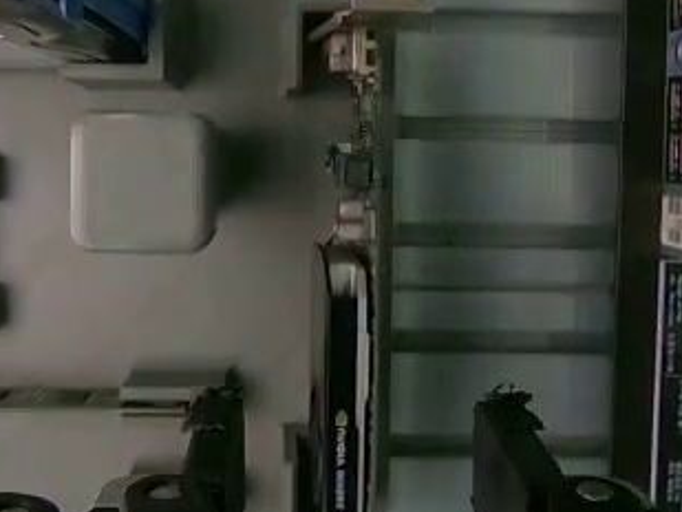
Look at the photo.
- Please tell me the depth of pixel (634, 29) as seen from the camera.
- Approximately 301 millimetres.
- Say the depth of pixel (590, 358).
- Approximately 332 millimetres.
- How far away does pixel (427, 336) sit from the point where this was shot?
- Approximately 329 millimetres.
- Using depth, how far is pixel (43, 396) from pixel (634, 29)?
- Approximately 244 millimetres.
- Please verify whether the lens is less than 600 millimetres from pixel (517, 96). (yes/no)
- Yes.
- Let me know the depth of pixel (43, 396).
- Approximately 306 millimetres.
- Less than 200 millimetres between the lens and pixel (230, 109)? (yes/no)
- No.
